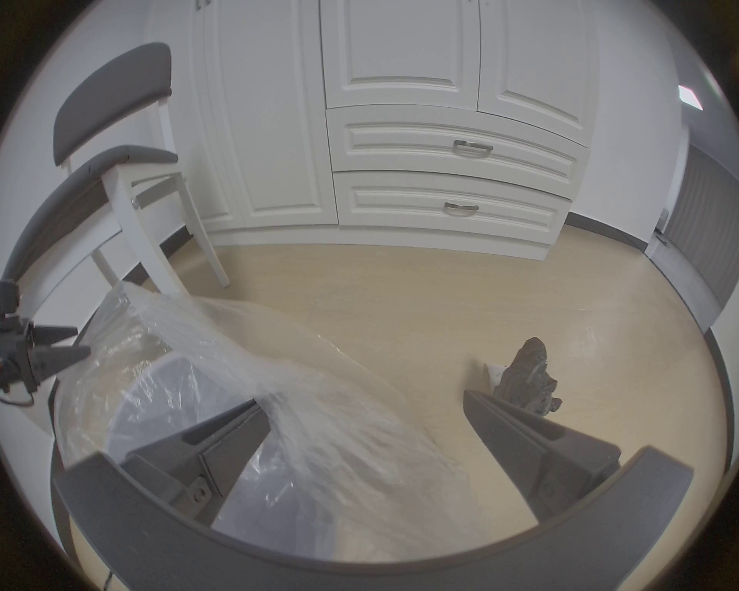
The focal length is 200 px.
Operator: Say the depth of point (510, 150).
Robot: 40.4 centimeters.
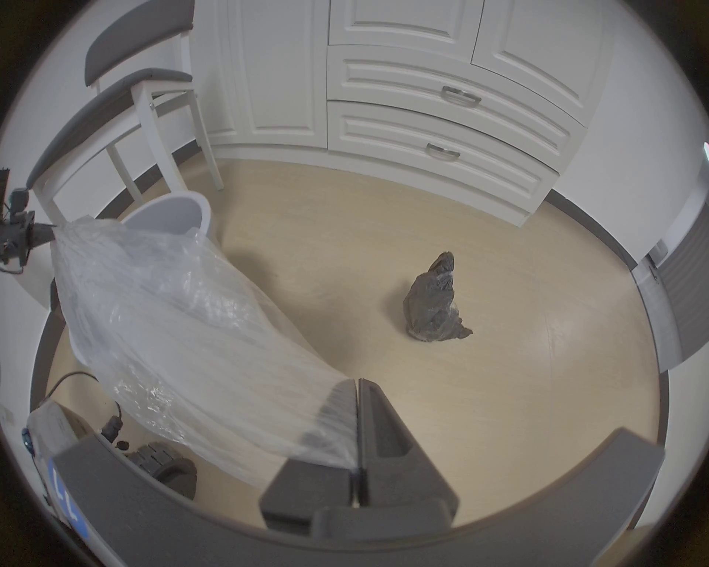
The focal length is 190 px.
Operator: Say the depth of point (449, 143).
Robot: 47.5 centimeters.
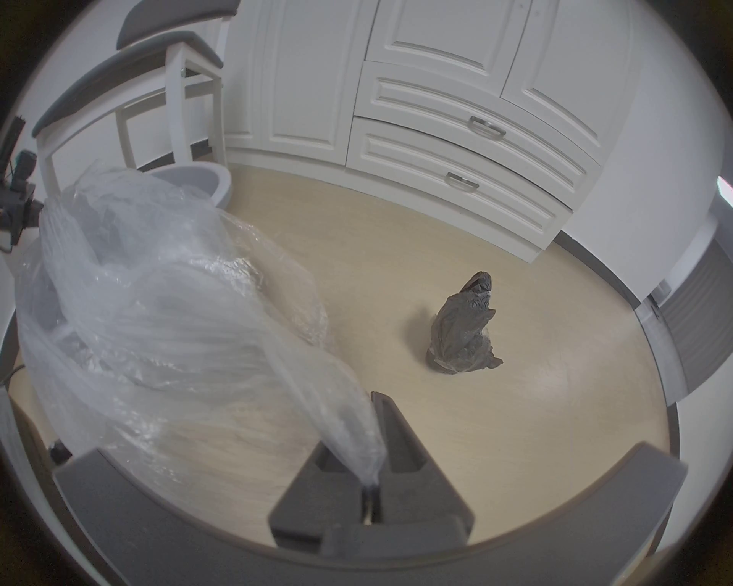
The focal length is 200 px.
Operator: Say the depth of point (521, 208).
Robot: 52.0 centimeters.
